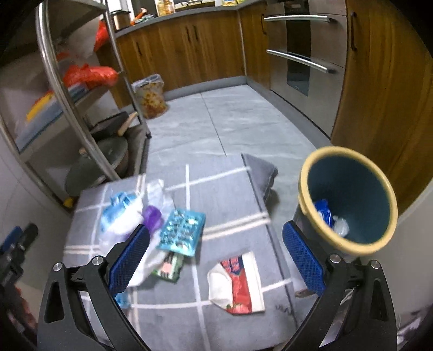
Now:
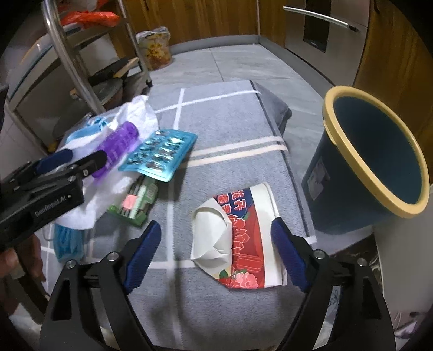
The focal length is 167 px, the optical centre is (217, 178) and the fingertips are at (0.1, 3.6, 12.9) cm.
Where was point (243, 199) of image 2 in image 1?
[237, 263]
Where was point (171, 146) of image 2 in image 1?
[189, 227]
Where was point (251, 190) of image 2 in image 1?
[242, 257]
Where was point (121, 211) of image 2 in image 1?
[161, 274]
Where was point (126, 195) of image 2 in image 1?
[163, 263]
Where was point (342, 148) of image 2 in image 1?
[310, 217]
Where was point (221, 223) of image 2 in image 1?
[225, 279]
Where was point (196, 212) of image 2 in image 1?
[210, 273]
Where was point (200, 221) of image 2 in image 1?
[213, 278]
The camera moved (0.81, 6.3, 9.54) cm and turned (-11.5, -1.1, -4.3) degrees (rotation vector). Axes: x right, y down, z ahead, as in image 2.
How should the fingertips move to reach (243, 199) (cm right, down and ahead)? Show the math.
In image 1: (237, 263)
Lens distortion: too large to triangulate
Depth ~ 14.1 cm
Right of the camera = (x - centre x) * depth / focal length = (243 - 217) * 14.1 / 167 = 2.2 cm
Down from the camera = (y - centre y) * depth / focal length = (199 - 178) * 14.1 / 167 = 1.8 cm
Offset = (right, down, depth) - fingertips = (2.2, 1.8, 14.1) - (0.1, 3.6, 12.9) = (2.1, -1.8, 1.2) cm
Between the fingers? no
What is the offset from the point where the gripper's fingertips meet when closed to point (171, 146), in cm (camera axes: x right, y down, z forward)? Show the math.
In image 1: (189, 227)
Lens distortion: too large to triangulate
Depth ~ 19.2 cm
Right of the camera ~ -5.5 cm
Down from the camera ~ -3.8 cm
Offset = (right, down, depth) - fingertips = (-5.5, -3.8, 19.2) - (0.1, 3.6, 12.9) = (-5.6, -7.4, 6.3) cm
Between the fingers? no
